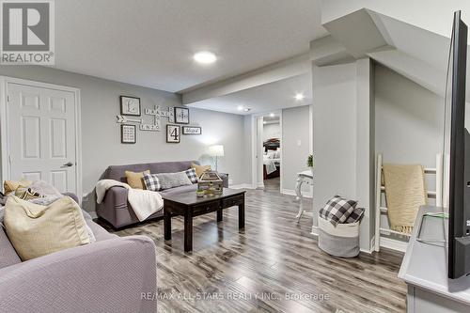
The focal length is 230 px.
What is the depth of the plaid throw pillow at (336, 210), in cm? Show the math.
Opposite edges: (351, 199), (333, 225)
Real size: about 31.1 cm
Size in the image = sqrt((351 - 333)^2 + (225 - 199)^2) = 32 px
Depth = focal length * real size / size in the image = 230 * 31.1 / 32 = 223.5 cm
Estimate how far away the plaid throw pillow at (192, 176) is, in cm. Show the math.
Opposite edges: (189, 168), (196, 183)
Real size: about 32.6 cm
Size in the image = sqrt((196 - 189)^2 + (183 - 168)^2) = 17 px
Depth = focal length * real size / size in the image = 230 * 32.6 / 17 = 441.1 cm
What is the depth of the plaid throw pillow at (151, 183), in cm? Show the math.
Opposite edges: (143, 182), (160, 182)
Real size: about 27.8 cm
Size in the image = 160 - 143 = 17 px
Depth = focal length * real size / size in the image = 230 * 27.8 / 17 = 376.1 cm
